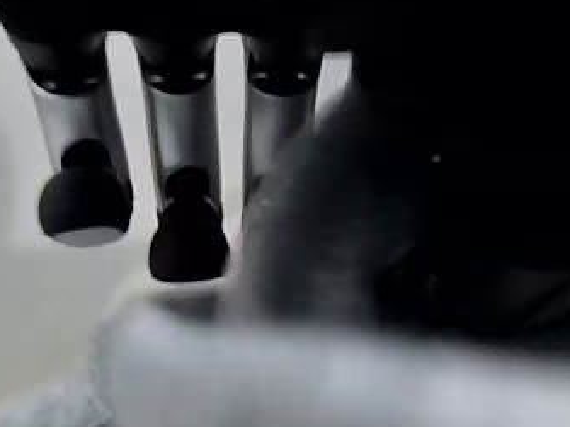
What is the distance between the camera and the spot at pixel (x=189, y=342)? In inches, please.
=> 2.9 inches
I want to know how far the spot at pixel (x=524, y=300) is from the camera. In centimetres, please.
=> 7.2 centimetres
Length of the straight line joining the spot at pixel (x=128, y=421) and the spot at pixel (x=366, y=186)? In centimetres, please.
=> 5.1 centimetres
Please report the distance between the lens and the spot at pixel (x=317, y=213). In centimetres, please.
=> 8.0 centimetres
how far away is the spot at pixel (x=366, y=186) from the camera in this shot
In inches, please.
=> 3.2 inches
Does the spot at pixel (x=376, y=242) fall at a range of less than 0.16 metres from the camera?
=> yep
